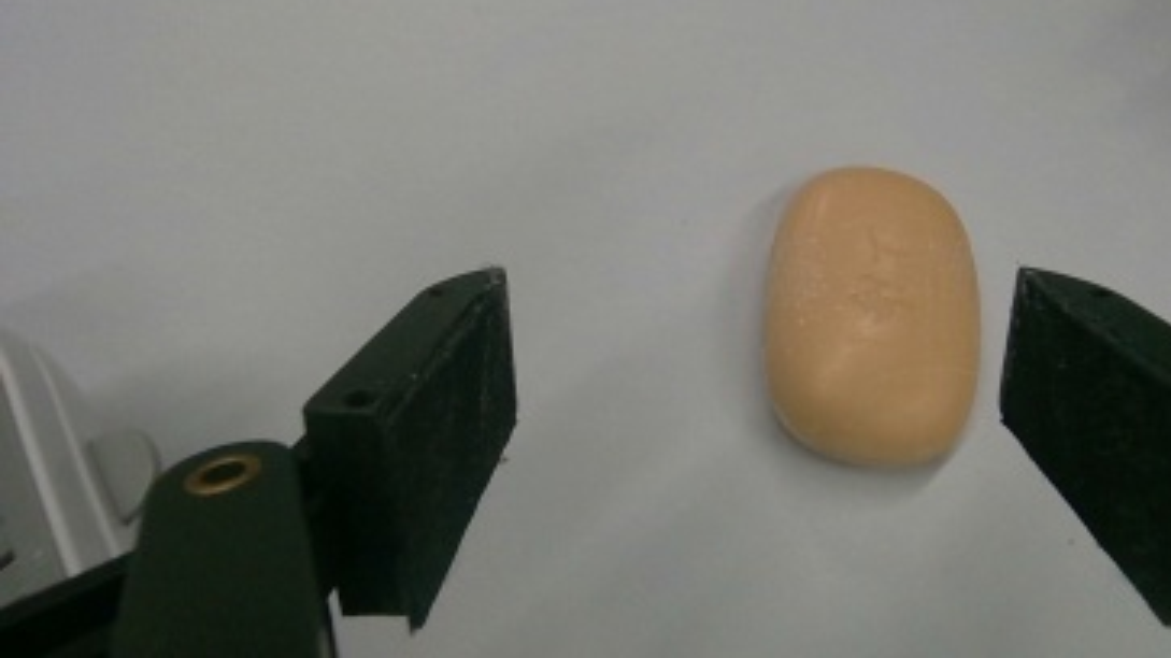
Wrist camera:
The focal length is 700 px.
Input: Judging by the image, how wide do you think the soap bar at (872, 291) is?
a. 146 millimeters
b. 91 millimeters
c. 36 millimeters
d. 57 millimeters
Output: d
